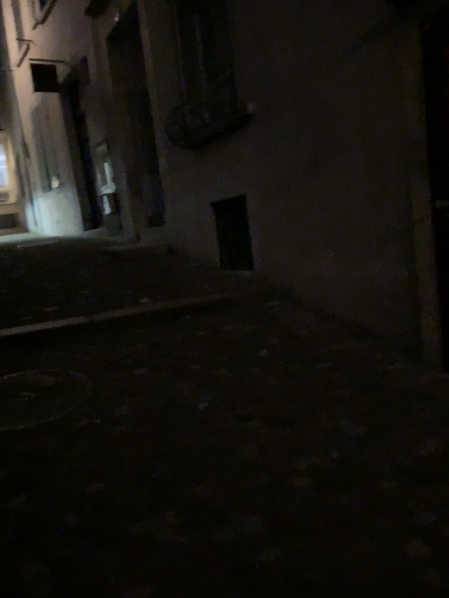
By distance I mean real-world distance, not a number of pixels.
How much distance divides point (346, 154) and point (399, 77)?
2.01ft

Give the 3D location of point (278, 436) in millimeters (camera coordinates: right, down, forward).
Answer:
(259, 684, 2309)

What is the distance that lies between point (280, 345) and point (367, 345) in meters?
0.57

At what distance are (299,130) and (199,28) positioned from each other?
177 centimetres

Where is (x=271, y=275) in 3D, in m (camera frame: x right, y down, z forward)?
(0.44, -0.16, 4.50)

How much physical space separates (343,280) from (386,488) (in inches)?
72.2

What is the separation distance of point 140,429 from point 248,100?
10.4 ft

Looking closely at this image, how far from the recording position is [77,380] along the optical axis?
2832 mm

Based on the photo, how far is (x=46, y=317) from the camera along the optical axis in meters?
3.84

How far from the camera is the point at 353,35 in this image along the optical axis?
10.2ft

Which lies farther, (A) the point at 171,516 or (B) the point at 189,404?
(B) the point at 189,404

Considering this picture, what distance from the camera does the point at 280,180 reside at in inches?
161

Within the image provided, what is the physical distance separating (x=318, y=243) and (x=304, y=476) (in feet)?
6.97

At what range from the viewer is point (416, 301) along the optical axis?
298cm

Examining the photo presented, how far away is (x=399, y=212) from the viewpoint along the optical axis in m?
2.98

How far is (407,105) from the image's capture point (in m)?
2.81

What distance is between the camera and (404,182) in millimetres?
2904

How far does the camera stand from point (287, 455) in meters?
2.16

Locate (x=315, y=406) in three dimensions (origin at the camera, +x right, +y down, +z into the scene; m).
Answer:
(0.49, 0.60, 2.58)
